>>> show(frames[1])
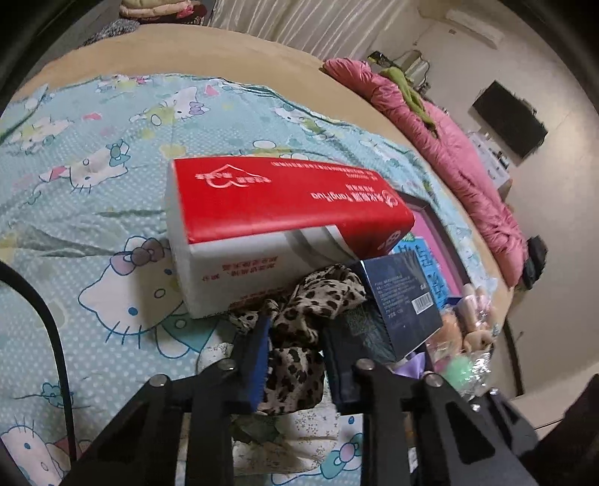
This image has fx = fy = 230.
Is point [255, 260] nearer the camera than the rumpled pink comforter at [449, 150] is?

yes

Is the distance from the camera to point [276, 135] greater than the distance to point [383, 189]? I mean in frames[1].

yes

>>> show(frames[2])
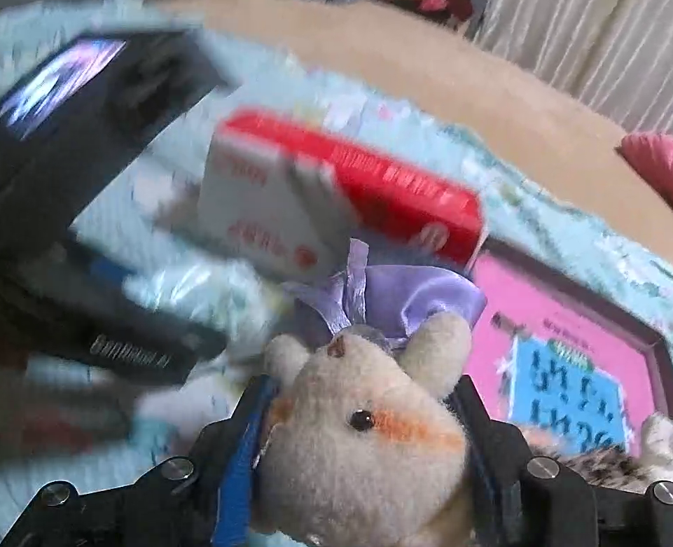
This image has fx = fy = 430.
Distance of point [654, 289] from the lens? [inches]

17.8

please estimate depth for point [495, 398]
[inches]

9.6

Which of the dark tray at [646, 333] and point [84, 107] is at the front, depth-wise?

point [84, 107]

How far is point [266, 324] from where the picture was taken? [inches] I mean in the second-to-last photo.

4.2

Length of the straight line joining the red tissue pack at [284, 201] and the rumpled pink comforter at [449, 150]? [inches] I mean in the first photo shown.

40.3

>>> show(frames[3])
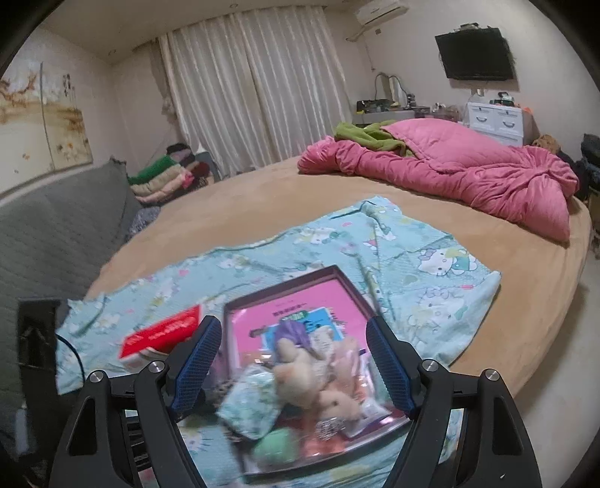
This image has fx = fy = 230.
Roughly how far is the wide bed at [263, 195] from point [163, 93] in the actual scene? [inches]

94.4

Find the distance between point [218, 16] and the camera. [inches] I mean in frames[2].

27.6

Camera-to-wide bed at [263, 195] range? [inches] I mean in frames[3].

40.8

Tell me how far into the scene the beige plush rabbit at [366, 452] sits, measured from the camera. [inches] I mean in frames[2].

3.2

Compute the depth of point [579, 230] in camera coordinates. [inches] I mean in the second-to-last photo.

19.3

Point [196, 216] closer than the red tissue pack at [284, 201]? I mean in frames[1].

yes

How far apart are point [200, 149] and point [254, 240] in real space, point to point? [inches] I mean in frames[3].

92.2

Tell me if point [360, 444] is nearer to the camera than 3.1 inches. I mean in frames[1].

no

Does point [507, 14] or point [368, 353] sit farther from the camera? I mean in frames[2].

point [507, 14]

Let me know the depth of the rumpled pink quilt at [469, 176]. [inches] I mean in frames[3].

19.9

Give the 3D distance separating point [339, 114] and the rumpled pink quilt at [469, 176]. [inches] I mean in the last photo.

110.0

